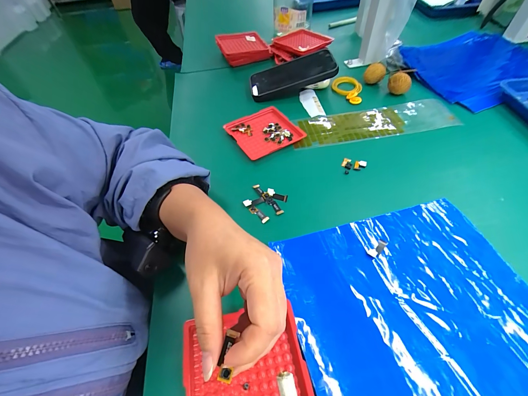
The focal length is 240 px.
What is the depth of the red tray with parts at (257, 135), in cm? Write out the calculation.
Opposite edges: (223, 125), (306, 136)
True size ≈ 13.6 cm
Apparent size = sqrt((306 - 223)^2 + (136 - 125)^2) = 84 px
Distance from the camera = focal length * true size / apparent size = 240 * 13.6 / 84 = 38.9 cm
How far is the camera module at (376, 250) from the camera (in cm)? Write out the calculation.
Opposite edges: (369, 256), (385, 241)
True size ≈ 2.4 cm
Apparent size = sqrt((385 - 369)^2 + (256 - 241)^2) = 22 px
Distance from the camera = focal length * true size / apparent size = 240 * 2.4 / 22 = 26.2 cm
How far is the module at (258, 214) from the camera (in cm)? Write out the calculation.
Opposite edges: (251, 207), (267, 221)
True size ≈ 2.7 cm
Apparent size = sqrt((267 - 251)^2 + (221 - 207)^2) = 21 px
Distance from the camera = focal length * true size / apparent size = 240 * 2.7 / 21 = 30.9 cm
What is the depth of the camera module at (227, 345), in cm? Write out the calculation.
Opposite edges: (232, 329), (222, 382)
True size ≈ 3.5 cm
Apparent size = sqrt((232 - 222)^2 + (382 - 329)^2) = 54 px
Distance from the camera = focal length * true size / apparent size = 240 * 3.5 / 54 = 15.6 cm
